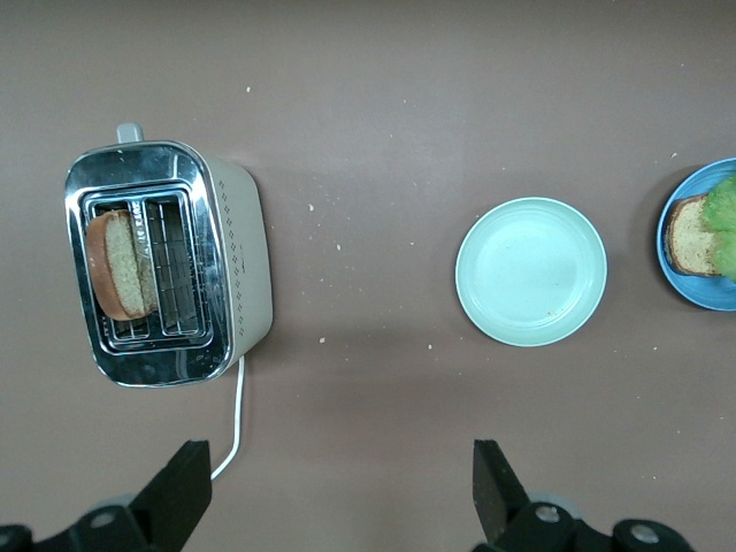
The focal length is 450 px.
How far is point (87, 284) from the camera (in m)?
0.44
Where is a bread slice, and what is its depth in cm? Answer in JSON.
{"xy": [121, 273], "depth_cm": 41.0}
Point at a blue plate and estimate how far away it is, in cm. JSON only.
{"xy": [530, 269], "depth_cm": 60.0}
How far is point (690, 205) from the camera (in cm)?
56.8
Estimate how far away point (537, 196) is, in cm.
59.5
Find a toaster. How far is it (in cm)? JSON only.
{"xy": [192, 204], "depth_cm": 43.2}
